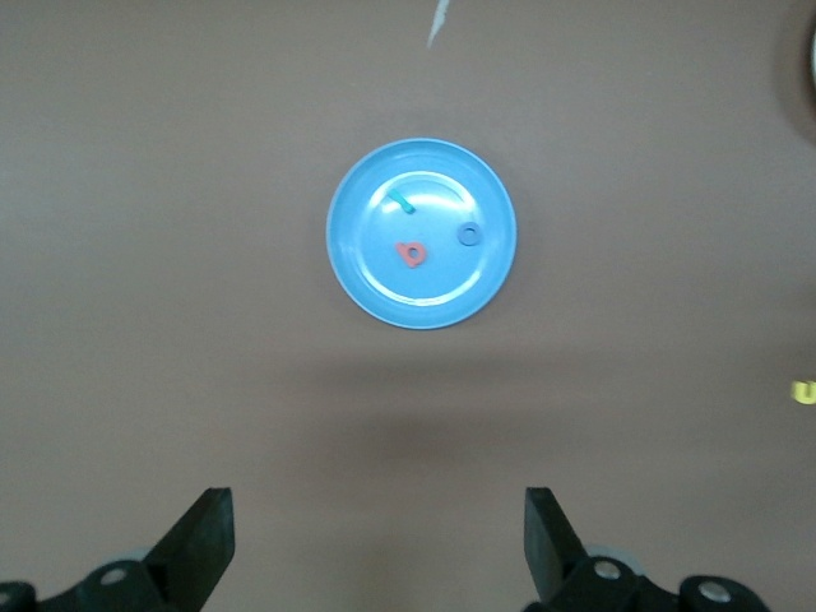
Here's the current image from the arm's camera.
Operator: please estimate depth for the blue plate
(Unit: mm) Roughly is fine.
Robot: Around 537 mm.
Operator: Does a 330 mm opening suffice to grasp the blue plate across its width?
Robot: Yes
